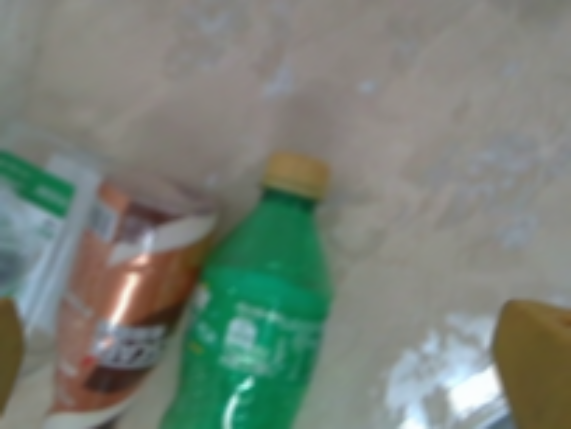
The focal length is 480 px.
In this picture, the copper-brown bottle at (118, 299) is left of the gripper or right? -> left
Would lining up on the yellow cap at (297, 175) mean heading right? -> yes
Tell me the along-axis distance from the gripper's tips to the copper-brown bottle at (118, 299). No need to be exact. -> approximately 82 mm
